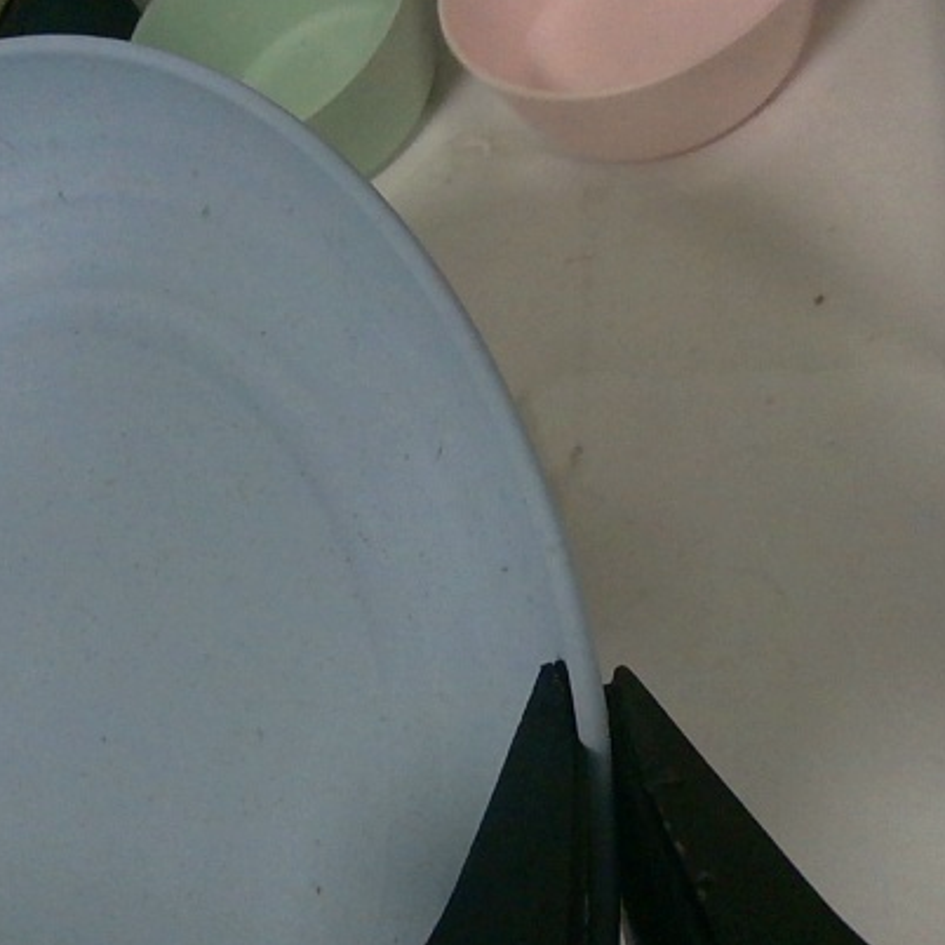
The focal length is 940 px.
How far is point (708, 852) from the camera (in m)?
0.071
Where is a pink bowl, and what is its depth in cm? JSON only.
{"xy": [633, 3], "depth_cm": 30.7}
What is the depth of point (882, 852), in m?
0.196
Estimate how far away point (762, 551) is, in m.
0.232
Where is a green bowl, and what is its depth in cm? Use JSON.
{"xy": [306, 17], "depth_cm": 35.8}
